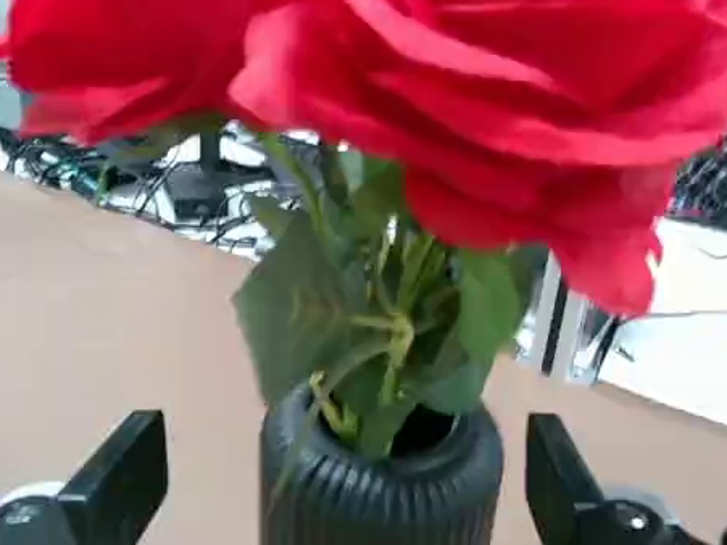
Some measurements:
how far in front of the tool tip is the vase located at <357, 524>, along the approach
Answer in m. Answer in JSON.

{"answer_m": 0.024}

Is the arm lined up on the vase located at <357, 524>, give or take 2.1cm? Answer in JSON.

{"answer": false}

